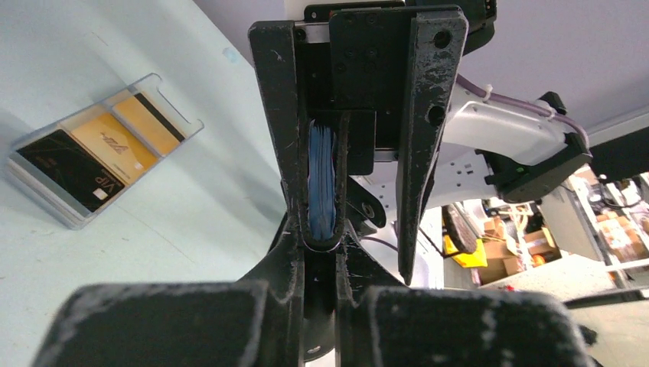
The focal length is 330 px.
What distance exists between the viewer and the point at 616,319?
3.516 metres

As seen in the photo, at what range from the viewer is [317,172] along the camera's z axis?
4.67 inches

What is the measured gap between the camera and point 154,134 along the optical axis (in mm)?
439

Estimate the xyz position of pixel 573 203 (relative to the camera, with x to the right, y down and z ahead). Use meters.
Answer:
(0.657, 0.053, 0.869)

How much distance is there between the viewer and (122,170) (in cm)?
40.6

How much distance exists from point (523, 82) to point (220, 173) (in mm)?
611

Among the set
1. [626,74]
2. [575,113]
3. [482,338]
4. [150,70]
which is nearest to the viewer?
[482,338]

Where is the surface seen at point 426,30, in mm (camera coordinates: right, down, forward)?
(40, -62, 133)

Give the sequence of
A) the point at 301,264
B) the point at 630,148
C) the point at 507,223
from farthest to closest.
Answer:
the point at 507,223, the point at 630,148, the point at 301,264

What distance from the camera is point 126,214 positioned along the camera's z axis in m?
0.401

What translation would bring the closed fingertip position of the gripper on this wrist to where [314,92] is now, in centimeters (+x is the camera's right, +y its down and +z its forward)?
(-0.4, -6.4, 1.2)

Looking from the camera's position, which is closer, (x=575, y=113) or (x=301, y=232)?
(x=301, y=232)

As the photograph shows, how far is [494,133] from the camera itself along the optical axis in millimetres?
340

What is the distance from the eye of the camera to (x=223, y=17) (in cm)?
68.8

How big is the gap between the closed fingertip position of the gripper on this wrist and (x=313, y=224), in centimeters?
4.3

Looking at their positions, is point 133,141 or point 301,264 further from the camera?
point 133,141

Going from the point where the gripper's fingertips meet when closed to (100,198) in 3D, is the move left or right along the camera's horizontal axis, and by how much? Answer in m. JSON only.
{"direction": "left", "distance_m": 0.236}

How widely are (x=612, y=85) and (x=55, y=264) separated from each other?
921 millimetres

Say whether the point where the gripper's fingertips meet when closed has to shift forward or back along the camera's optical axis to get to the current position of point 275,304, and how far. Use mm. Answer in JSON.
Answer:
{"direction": "back", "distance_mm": 107}

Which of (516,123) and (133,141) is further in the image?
(133,141)

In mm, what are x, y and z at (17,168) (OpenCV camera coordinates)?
(-292, -14, 307)

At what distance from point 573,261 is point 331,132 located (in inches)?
162.48

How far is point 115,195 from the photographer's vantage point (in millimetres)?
354

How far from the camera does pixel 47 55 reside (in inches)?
15.76

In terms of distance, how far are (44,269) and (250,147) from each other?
0.356 m

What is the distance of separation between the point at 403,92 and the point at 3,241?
0.388 meters

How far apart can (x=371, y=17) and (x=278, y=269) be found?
4.44 inches
